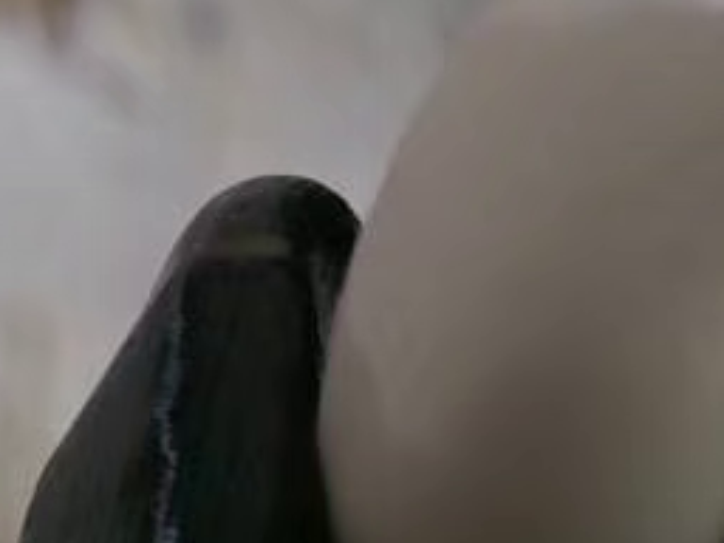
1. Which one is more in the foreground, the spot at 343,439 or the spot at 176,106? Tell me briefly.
Pretty sure it's the spot at 343,439.
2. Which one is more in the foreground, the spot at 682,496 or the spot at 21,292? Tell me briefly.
Pretty sure it's the spot at 682,496.
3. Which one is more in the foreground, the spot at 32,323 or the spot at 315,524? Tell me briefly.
Pretty sure it's the spot at 315,524.
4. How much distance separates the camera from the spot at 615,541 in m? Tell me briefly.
I'd estimate 0.060 m.
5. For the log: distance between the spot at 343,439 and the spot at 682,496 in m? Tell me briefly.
Around 0.017 m.
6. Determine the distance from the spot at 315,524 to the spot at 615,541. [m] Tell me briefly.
0.015 m
